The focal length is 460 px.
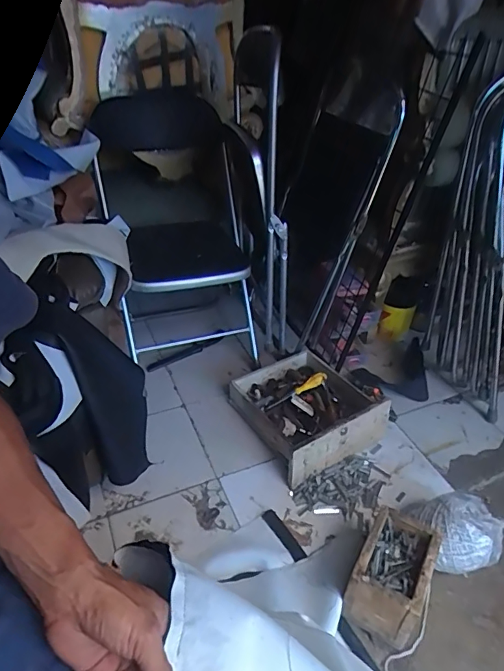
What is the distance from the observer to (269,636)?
0.442 metres

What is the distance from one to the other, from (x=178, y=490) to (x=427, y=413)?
32.02 inches

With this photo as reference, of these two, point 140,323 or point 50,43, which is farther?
point 140,323

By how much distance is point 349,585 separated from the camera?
3.051ft

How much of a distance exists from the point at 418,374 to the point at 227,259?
29.67 inches

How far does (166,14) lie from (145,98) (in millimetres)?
221

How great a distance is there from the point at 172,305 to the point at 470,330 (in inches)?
42.61

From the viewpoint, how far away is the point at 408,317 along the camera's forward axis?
5.367 feet

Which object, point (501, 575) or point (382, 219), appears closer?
point (501, 575)

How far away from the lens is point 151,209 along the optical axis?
1.563 m

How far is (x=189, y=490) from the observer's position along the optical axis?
1.200 m

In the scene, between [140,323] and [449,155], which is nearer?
[449,155]

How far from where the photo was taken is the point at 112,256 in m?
1.079

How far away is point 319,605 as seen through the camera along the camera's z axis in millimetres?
960

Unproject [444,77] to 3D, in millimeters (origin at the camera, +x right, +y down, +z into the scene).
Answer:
(456, -611, 1081)

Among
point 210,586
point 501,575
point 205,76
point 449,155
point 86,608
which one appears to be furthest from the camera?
point 205,76

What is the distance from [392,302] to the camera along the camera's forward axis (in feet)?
5.321

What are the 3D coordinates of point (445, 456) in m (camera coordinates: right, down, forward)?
(0.564, 0.352, 1.329)

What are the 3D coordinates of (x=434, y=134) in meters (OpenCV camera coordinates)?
(0.458, -0.507, 1.148)

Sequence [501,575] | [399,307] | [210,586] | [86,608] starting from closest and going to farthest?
1. [86,608]
2. [210,586]
3. [501,575]
4. [399,307]

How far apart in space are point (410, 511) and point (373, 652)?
0.330m

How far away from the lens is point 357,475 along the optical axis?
4.145ft

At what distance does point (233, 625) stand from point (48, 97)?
1.390m
